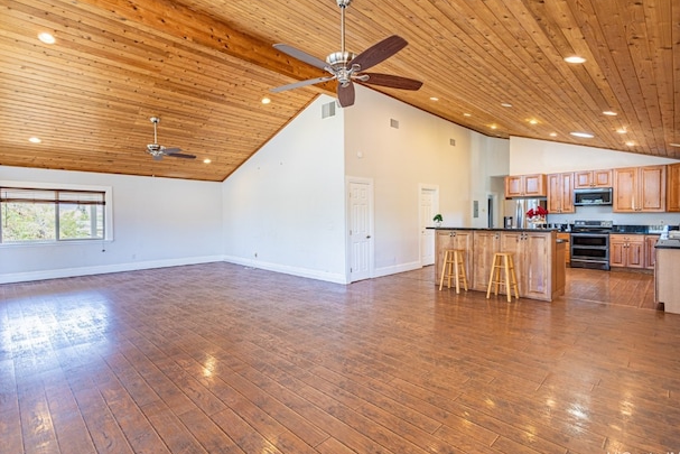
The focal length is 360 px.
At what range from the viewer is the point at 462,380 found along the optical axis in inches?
112

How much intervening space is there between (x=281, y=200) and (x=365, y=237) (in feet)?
7.57

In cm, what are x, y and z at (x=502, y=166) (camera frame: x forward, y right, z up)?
(1109, 504, 188)

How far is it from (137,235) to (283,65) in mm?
6199

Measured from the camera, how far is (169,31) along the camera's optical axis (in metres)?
4.42

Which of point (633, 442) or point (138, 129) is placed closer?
point (633, 442)

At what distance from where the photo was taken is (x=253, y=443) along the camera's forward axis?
212cm

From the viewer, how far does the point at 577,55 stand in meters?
2.99

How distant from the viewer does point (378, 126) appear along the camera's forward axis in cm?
742

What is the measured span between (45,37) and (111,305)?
373 cm

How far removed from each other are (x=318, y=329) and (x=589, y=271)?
6.66 meters

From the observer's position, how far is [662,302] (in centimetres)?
466

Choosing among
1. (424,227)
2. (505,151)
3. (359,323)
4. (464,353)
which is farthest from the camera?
(505,151)

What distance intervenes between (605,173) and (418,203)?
417 centimetres

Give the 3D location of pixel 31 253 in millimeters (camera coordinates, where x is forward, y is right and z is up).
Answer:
(7859, -6743, -586)

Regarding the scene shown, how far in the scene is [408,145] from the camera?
27.0 feet

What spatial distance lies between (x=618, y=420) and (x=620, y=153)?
7.82m

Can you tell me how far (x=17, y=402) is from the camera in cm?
264

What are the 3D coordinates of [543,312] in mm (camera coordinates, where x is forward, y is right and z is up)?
(4722, 2686, -1120)

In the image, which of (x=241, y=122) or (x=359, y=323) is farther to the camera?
(x=241, y=122)

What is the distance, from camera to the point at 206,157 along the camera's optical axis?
8.89 m

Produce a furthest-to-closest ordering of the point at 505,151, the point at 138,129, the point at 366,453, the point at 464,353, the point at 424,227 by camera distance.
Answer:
the point at 505,151 → the point at 424,227 → the point at 138,129 → the point at 464,353 → the point at 366,453

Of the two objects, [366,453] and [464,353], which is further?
[464,353]
